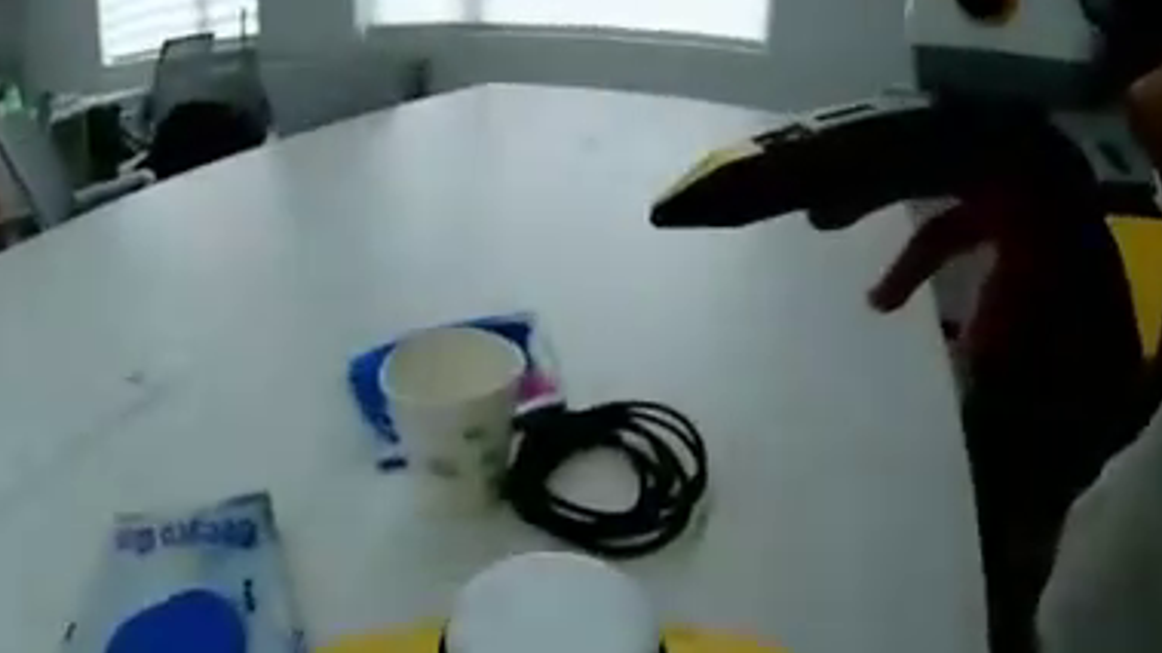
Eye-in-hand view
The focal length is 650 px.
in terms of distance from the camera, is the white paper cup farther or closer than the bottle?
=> farther
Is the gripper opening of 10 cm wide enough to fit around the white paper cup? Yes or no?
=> yes
